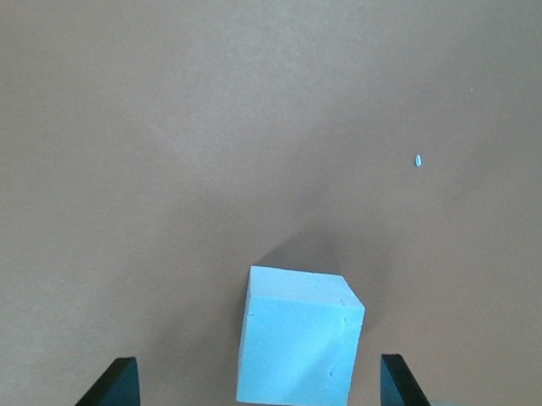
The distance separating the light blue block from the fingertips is 0.05 meters.
